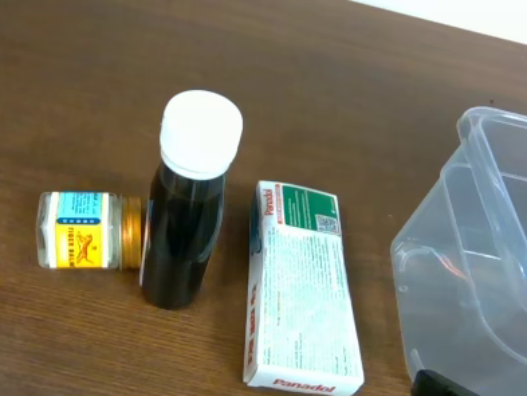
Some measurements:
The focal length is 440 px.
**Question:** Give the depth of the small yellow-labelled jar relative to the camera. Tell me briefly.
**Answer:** I'd say 0.212 m.

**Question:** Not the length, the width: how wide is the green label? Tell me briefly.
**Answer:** Something like 0.034 m.

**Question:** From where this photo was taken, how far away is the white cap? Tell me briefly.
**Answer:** Looks like 0.160 m.

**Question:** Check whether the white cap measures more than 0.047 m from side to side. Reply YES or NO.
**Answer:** NO.

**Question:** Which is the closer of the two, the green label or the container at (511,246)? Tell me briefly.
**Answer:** The closer one is the container.

